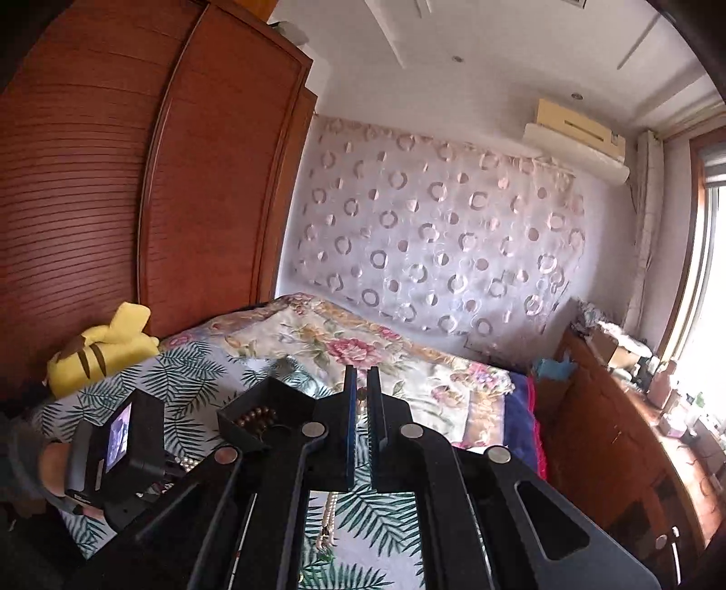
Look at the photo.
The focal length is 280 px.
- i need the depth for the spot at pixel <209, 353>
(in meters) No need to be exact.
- 0.6m
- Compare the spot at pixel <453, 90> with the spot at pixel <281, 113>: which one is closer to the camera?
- The spot at pixel <281, 113>
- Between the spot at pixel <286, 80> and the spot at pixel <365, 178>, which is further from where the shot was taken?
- The spot at pixel <365, 178>
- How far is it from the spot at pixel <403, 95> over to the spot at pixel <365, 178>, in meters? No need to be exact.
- 0.8m
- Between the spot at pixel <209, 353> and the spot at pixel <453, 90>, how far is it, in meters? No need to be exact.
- 2.4m
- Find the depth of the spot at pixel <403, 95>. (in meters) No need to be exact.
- 1.8m
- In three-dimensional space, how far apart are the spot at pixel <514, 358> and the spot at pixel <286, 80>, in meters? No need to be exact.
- 2.4m
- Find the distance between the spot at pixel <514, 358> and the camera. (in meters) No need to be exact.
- 2.0m
